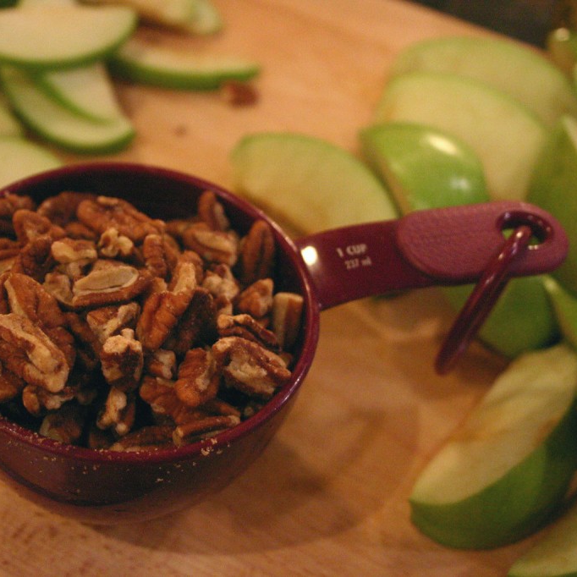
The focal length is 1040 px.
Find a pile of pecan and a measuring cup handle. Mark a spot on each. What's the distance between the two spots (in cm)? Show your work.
Pile of pecan: at (117, 320), depth ≈ 23.1 cm
Measuring cup handle: at (428, 250), depth ≈ 26.3 cm
Difference across the image ≈ 7.7 cm
Depth difference = 26.3 - 23.1 = 3.2 cm
Total distance = √(difference across the image² + depth difference²) = √(7.7² + 3.2²) = 8.3 cm
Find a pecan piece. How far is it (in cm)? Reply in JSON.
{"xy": [25, 350], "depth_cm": 22.1}
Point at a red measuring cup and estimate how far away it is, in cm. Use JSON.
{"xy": [297, 272], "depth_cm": 25.6}
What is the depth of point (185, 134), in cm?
35.6
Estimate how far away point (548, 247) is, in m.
0.27
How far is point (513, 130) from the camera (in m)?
0.34
